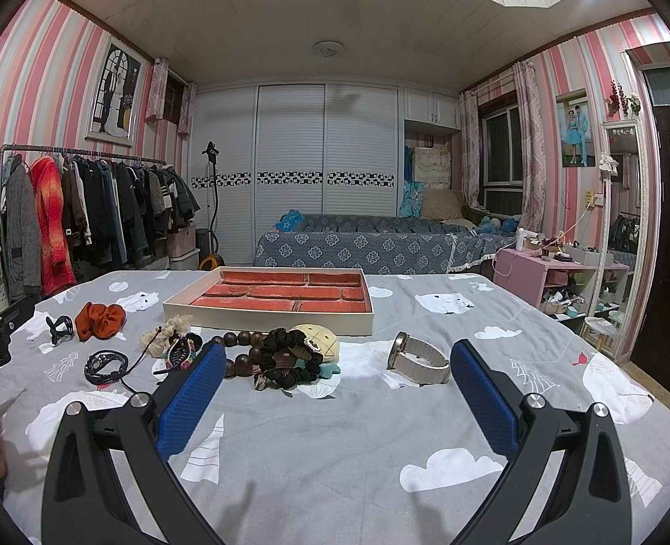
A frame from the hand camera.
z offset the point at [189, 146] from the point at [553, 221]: 135 centimetres
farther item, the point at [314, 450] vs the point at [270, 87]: The point at [270, 87]
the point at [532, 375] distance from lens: 24 centimetres
